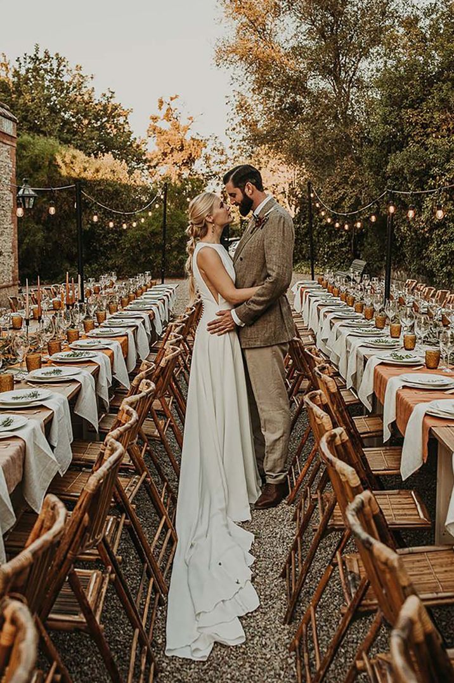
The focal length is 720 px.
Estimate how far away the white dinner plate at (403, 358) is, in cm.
445.3
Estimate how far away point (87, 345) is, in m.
5.176
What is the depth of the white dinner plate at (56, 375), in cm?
406.2
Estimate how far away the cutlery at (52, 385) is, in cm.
390.2
